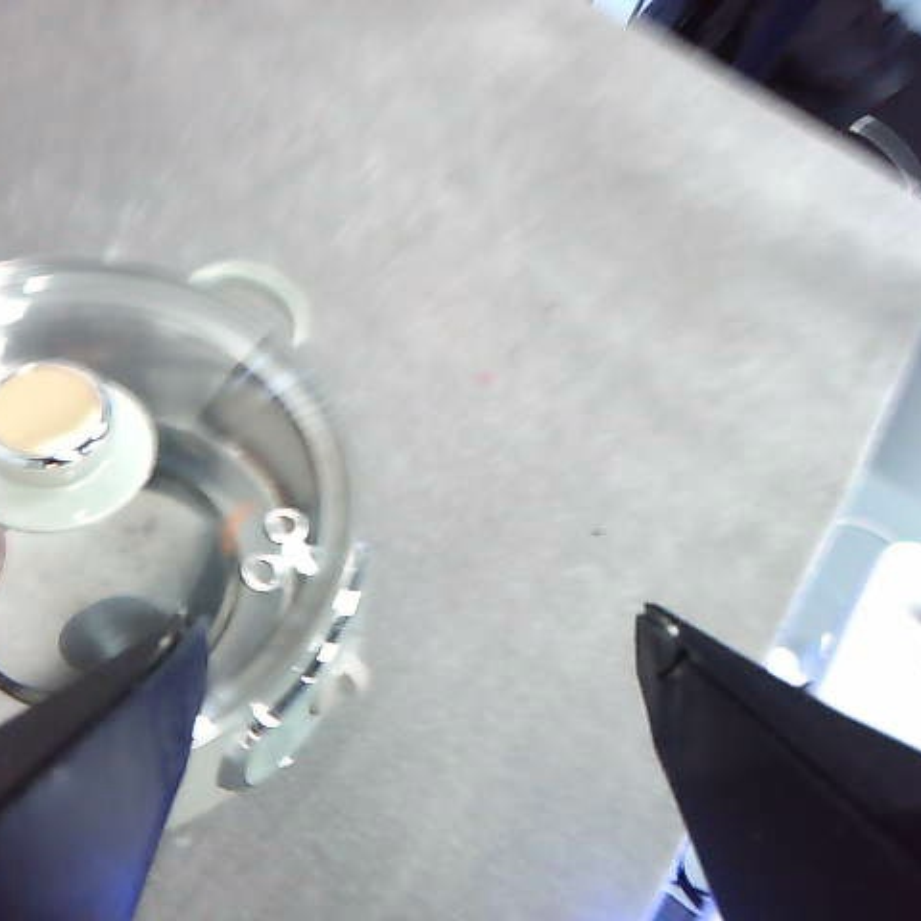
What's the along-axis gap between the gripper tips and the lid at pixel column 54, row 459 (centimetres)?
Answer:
17.7 cm.
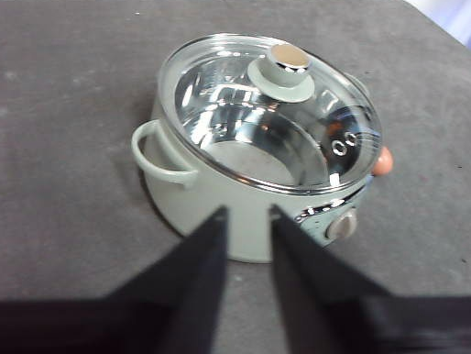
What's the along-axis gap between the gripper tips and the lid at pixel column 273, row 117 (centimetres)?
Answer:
40.3 cm.
